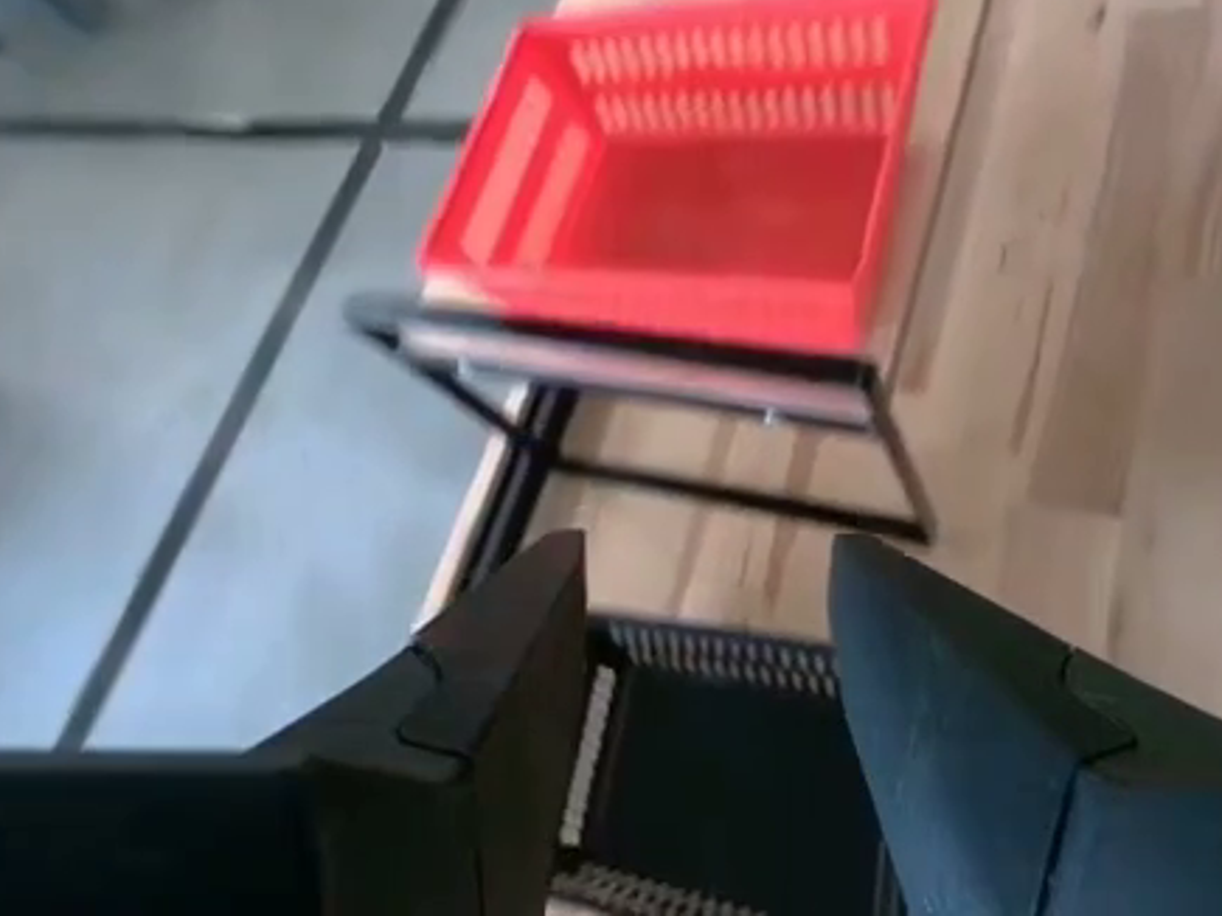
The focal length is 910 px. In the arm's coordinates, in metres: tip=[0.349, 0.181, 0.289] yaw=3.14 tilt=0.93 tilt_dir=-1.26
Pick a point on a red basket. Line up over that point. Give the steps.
Red basket: at (675, 184)
Where the gripper would land: (964, 825)
Offset right in the image: about -0.057 m
Offset up in the image: about 0.218 m
Image right, in the arm's axes = (cos(yaw), sin(yaw)) = (cos(3.14), sin(3.14)) = (-1.000, 0.002)
Image up, in the arm's axes = (-sin(yaw), cos(yaw)) = (-0.002, -1.000)
Move = offset right * image right + offset up * image up = -0.057 * (-1.000, 0.002) + 0.218 * (-0.002, -1.000) = (0.057, -0.218) m
Goal = tip + move = (0.349, 0.181) + (0.057, -0.218) = (0.406, -0.037) m
Length of the move = sqrt(0.057^2 + (-0.218)^2) = 0.225 m
Lined up already (within 0.02 m)? 0.225 >= 0.02, so no
